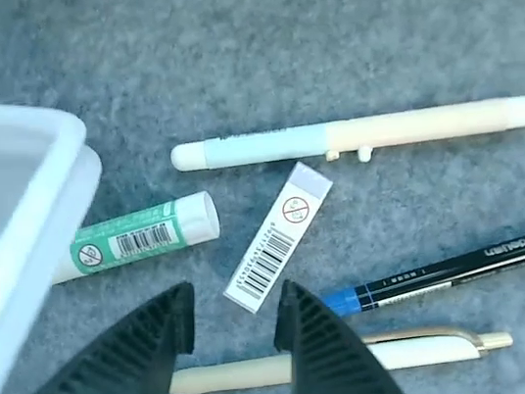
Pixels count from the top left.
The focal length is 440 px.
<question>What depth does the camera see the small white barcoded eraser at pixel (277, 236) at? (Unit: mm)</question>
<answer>170 millimeters</answer>
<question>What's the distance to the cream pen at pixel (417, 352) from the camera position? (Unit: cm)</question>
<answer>17.2 centimeters</answer>
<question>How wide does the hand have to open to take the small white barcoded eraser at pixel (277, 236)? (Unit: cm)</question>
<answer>1.6 centimeters</answer>
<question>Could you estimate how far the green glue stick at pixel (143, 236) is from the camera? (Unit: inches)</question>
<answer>6.9 inches</answer>
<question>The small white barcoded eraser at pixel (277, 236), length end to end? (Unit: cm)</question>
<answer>6.0 centimeters</answer>
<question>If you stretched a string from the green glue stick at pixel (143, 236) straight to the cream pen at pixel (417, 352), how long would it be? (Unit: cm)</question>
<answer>11.6 centimeters</answer>
